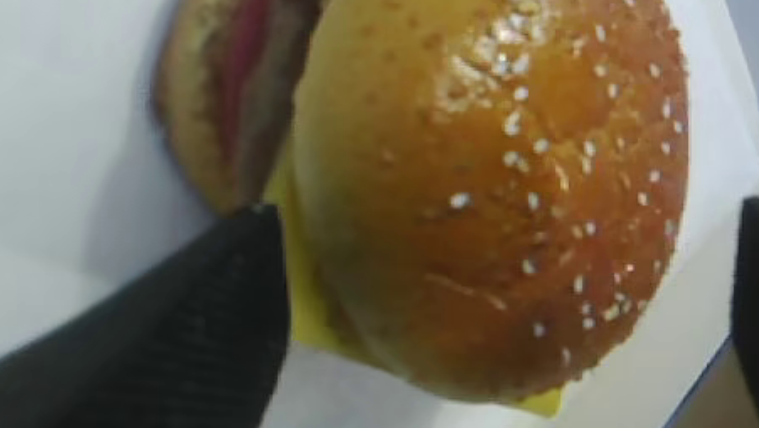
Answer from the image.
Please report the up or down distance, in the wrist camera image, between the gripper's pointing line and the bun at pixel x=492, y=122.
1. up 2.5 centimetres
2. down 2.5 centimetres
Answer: 1. up 2.5 centimetres
